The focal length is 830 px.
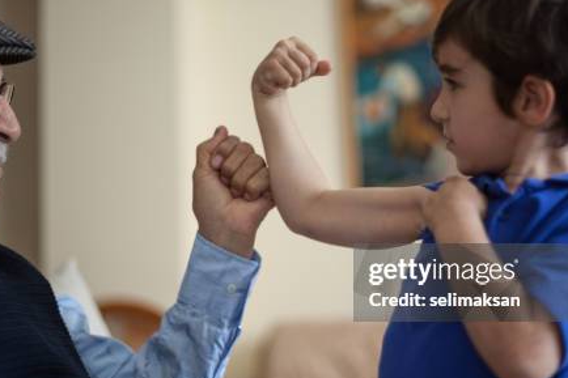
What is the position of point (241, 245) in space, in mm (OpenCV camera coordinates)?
(-64, 85, 1258)

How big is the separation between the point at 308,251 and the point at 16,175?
1.31 metres

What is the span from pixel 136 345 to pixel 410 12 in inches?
64.9

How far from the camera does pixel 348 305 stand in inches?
128

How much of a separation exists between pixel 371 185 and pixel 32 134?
1.45 m

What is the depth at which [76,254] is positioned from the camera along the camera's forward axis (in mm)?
3211

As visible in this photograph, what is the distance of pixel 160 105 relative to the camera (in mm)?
3166

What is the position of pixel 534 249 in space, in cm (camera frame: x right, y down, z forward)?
(26, 6, 86)

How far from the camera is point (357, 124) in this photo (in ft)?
10.7

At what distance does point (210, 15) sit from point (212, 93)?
13.0 inches

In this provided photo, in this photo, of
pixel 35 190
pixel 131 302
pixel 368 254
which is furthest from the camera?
pixel 35 190

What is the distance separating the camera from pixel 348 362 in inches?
115

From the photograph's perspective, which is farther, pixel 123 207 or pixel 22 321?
pixel 123 207

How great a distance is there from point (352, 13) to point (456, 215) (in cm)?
259

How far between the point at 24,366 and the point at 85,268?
2.18 meters

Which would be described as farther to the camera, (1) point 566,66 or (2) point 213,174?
(2) point 213,174

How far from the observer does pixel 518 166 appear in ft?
3.04

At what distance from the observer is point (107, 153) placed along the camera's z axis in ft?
10.6

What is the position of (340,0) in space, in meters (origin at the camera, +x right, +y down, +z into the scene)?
(0.23, -0.75, 3.34)

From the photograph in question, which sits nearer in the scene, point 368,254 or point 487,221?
point 487,221

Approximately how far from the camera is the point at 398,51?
129 inches

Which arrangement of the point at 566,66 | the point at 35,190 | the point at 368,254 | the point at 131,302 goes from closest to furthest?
1. the point at 566,66
2. the point at 368,254
3. the point at 131,302
4. the point at 35,190

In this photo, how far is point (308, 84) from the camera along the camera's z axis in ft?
10.9
